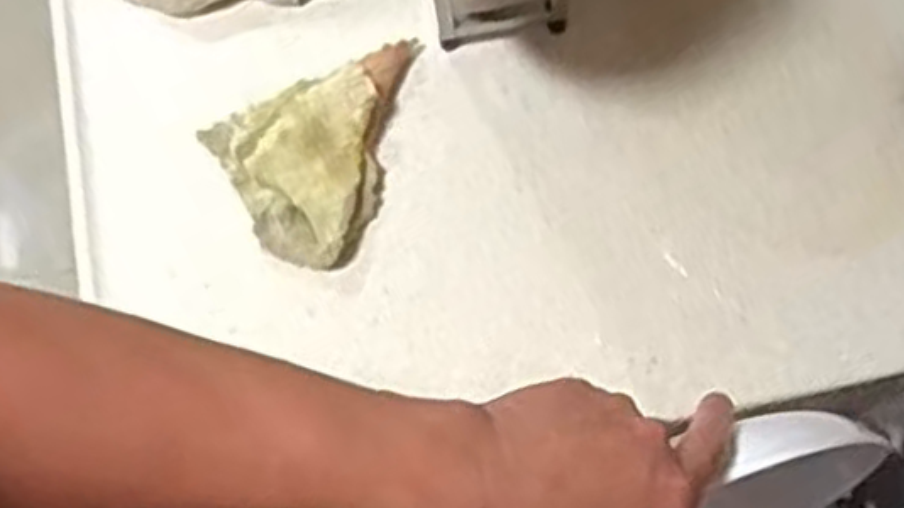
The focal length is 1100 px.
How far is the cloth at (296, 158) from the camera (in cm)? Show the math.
Edge pixels: (209, 155), (419, 53)
Physical size ~ 14.0 cm
Size in the image = sqrt((419 - 209)**2 + (155 - 53)**2) = 233 px
Depth = focal length * physical size / size in the image = 1100 * 14.0 / 233 = 66.1 cm
